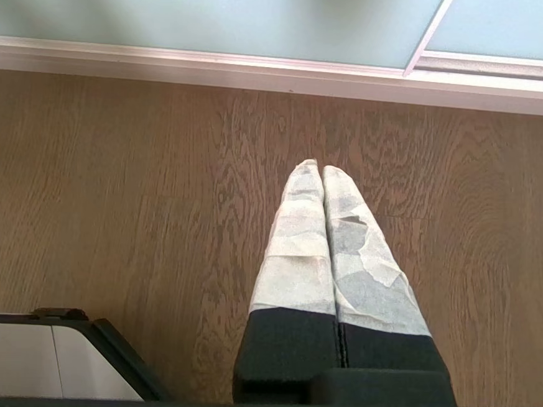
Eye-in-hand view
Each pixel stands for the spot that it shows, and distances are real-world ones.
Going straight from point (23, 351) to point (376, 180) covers 560 mm.
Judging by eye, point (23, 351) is 405 mm from the camera.
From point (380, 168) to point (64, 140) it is 572 mm.
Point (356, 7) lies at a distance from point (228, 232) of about 397 mm.
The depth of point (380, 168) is 711 mm.
